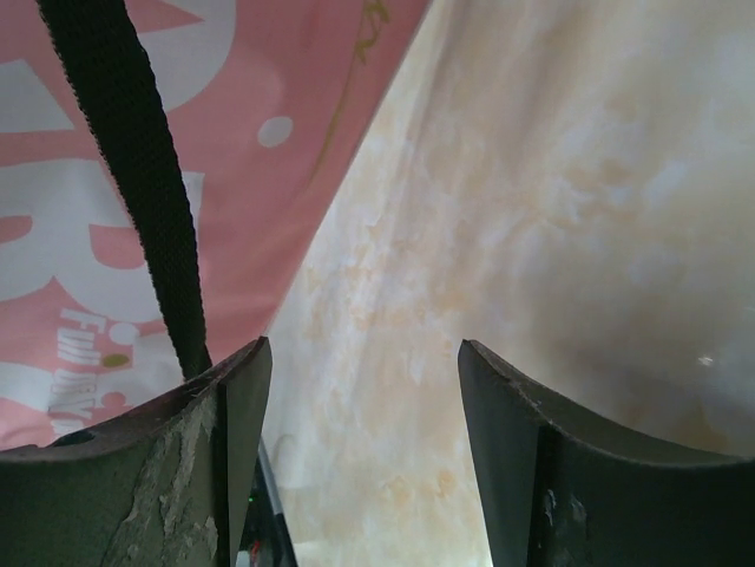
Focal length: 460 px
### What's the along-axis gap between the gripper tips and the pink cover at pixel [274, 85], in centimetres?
7.8 centimetres.

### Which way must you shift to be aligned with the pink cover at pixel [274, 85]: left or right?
Left.

